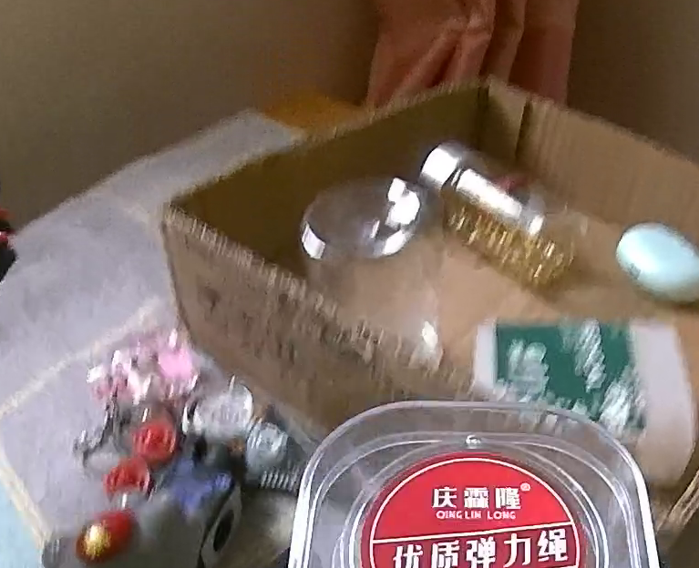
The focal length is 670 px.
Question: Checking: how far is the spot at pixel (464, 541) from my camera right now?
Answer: 10.9 centimetres.

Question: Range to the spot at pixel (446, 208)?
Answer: 38.0 centimetres.

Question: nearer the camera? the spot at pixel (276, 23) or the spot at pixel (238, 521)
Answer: The spot at pixel (238, 521).

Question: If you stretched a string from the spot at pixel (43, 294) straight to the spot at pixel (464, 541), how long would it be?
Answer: 33.8 centimetres.

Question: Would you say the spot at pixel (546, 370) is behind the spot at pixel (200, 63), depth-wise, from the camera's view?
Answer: No.

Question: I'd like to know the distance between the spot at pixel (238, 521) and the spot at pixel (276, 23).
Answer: 63.3 centimetres.

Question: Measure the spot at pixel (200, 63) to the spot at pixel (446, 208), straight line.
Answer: 45.1 centimetres.

